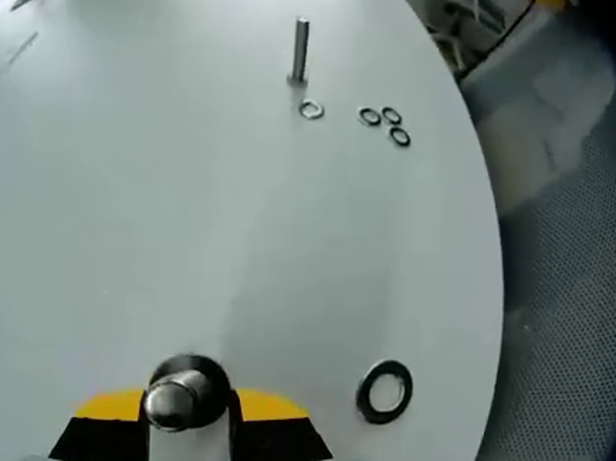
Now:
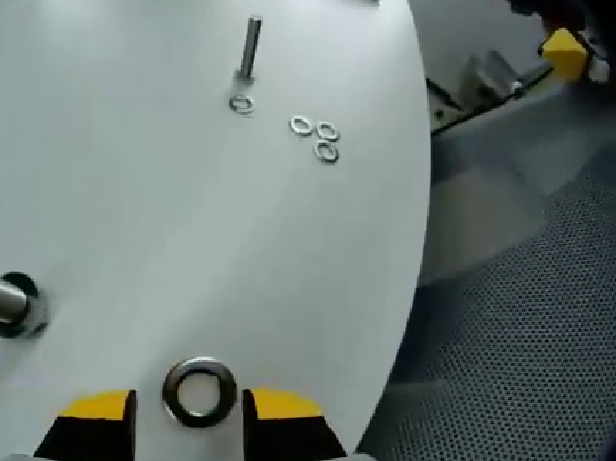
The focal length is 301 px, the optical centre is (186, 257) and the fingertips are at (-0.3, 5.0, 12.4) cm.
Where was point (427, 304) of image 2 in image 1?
[509, 245]
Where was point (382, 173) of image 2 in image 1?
[444, 141]
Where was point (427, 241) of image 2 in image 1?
[493, 190]
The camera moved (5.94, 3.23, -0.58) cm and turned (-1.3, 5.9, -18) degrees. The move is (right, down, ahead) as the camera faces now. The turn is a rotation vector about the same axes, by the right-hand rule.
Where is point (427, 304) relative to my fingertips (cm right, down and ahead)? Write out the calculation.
In image 1: (509, 245)
Lens distortion: too large to triangulate
Estimated depth ≈ 15.7 cm
Right of the camera ≈ 16.8 cm
Down from the camera ≈ 3.3 cm
Offset = (right, down, depth) − fingertips = (16.8, 3.3, 15.7) − (-0.3, 5.0, 12.4) = (17.1, -1.7, 3.3) cm
Would the fingertips close on that exact spot? no
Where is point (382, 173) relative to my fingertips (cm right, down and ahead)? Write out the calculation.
In image 1: (444, 141)
Lens distortion: too large to triangulate
Estimated depth ≈ 18.4 cm
Right of the camera ≈ 14.7 cm
Down from the camera ≈ -6.3 cm
Offset = (right, down, depth) − fingertips = (14.7, -6.3, 18.4) − (-0.3, 5.0, 12.4) = (15.0, -11.3, 6.0) cm
Would the fingertips close on that exact spot? no
